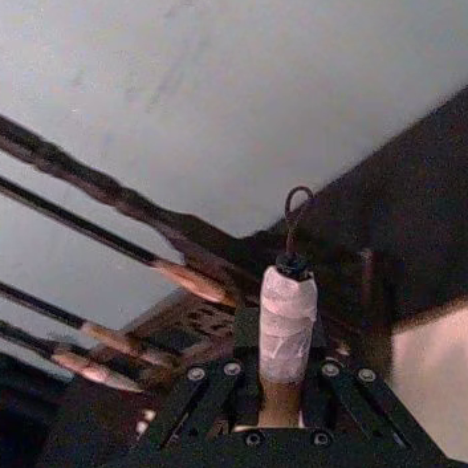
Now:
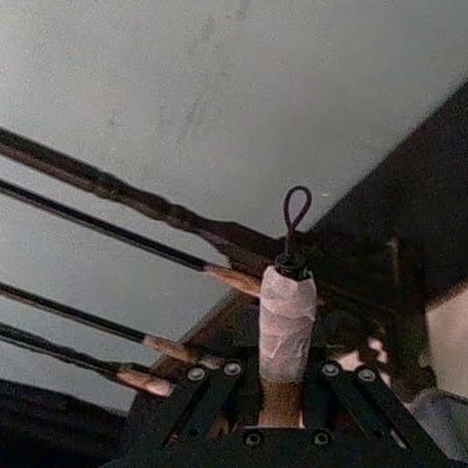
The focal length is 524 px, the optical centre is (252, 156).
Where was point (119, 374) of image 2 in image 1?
[55, 355]
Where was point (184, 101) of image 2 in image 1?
[159, 68]
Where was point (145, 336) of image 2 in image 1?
[84, 321]
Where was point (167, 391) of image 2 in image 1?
[106, 379]
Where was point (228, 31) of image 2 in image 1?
out of view
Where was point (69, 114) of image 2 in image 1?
[30, 67]
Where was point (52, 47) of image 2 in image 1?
out of view
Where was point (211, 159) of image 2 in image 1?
[181, 135]
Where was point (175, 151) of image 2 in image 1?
[143, 122]
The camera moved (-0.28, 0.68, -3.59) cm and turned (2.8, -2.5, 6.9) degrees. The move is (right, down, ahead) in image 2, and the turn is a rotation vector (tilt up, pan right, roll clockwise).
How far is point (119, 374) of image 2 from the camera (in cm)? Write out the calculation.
In image 1: (55, 355)
Lens distortion: small
Without the rotation = (55, 355) rotated by (-2.8, 2.5, -6.9) degrees = (104, 403)
Shift in y = 403 - 374 = 29 px
Pixels from centre = 403 - 156 = 247 px
Depth = (focal length * move down - pixels from centre * move ahead) / shift = (524 * 0.68 - 247 * (-3.59)) / 29 = (356.32 - (-886.73)) / 29 = 1243.05 / 29 = 42.9 cm
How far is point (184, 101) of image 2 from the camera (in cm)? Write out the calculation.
In image 1: (159, 68)
Lens distortion: small
Without the rotation = (159, 68) rotated by (-2.8, 2.5, -6.9) degrees = (175, 105)
Shift in x = 175 - 184 = -9 px, too small to triangulate
Depth by eye: about 43.4 cm
